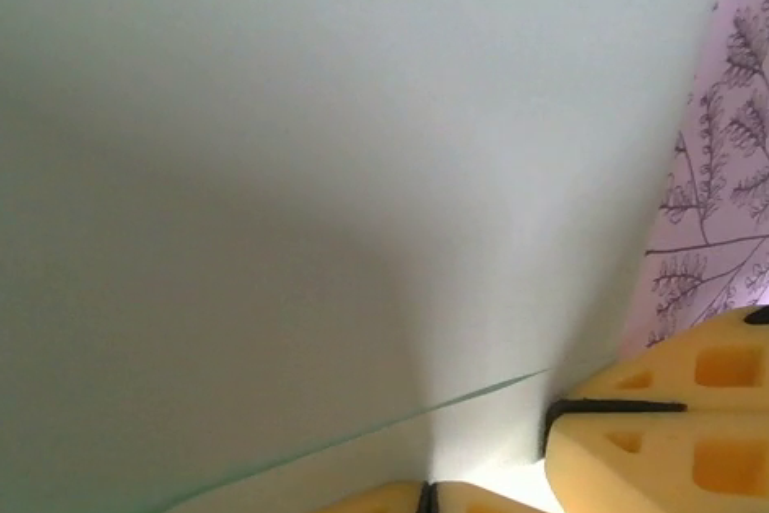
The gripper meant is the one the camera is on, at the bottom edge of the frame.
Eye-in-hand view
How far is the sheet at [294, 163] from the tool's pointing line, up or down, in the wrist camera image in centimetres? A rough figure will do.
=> Around 6 centimeters up, I think.
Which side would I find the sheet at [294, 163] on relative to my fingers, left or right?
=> Left, judging by the image.
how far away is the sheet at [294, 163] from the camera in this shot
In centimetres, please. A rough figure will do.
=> Maybe 6 centimeters.
